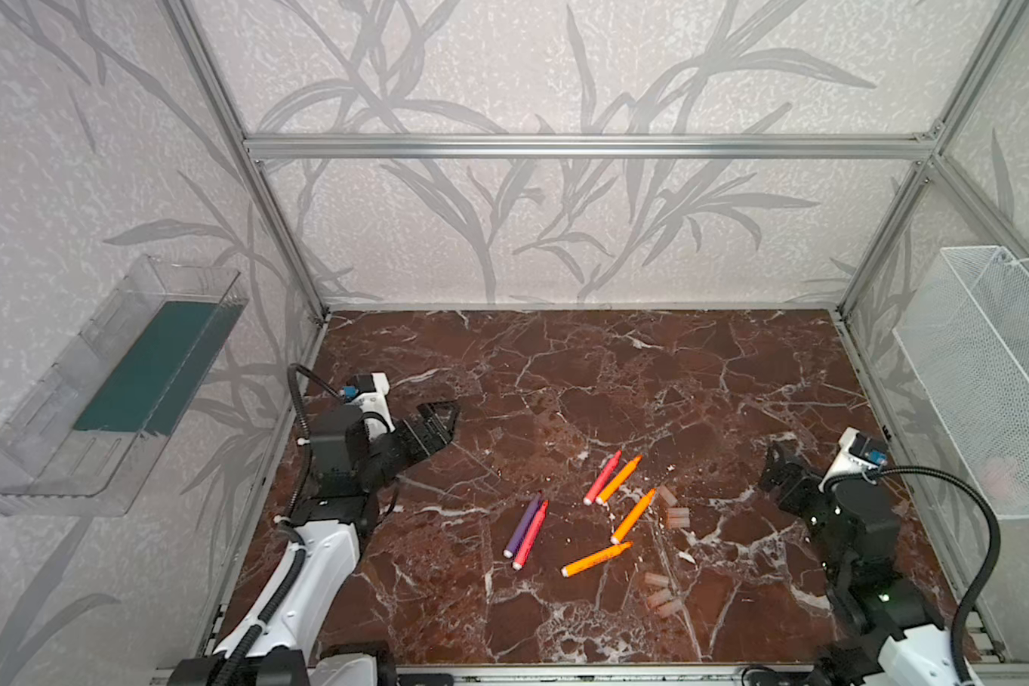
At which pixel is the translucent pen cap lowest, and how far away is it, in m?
(662, 599), 0.841 m
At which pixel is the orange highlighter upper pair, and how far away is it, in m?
(602, 498), 0.941 m
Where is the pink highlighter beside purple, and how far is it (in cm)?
(540, 520), 91.6 cm
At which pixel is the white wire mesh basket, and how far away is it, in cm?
(1026, 434), 78.5 cm
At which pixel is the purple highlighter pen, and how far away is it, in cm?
(531, 508), 93.4 cm
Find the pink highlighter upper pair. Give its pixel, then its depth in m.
(617, 456), 0.999 m
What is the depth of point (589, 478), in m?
0.98
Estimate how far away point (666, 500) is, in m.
0.94
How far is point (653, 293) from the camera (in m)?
1.26
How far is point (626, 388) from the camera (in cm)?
110.1
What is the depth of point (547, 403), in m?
1.08
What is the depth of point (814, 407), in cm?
107.2
